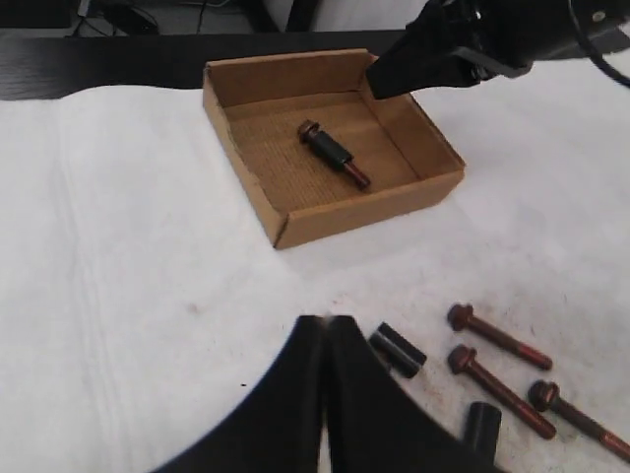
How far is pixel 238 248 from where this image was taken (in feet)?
1.054

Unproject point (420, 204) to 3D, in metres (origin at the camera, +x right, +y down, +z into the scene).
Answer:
(0.081, -0.008, 0.377)

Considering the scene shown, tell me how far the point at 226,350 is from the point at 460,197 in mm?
233

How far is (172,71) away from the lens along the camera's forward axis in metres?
0.411

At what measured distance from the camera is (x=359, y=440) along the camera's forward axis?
0.068m

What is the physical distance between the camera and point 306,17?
1.383m

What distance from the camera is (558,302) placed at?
364 millimetres

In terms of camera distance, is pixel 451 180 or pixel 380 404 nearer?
pixel 380 404

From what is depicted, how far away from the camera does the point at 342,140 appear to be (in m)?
0.412

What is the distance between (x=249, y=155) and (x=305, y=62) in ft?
0.321

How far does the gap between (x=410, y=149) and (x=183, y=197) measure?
0.633ft

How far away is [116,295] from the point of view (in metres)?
0.282

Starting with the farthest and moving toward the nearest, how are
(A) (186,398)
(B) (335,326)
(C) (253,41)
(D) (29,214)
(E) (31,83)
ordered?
(C) (253,41)
(E) (31,83)
(D) (29,214)
(A) (186,398)
(B) (335,326)

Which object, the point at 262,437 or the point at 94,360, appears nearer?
the point at 262,437

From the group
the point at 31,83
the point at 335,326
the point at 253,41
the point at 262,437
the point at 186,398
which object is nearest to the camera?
the point at 262,437

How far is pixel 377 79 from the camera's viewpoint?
0.325 meters

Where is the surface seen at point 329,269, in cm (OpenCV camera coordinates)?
(0.9, 3.7, 33.0)

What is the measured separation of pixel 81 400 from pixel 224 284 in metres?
0.097

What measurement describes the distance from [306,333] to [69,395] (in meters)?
0.197

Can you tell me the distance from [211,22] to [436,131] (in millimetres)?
1463

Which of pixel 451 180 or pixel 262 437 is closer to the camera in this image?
pixel 262 437

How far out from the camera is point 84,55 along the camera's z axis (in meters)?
0.395

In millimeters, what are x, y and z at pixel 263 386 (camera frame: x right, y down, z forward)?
(-9, 29, 83)
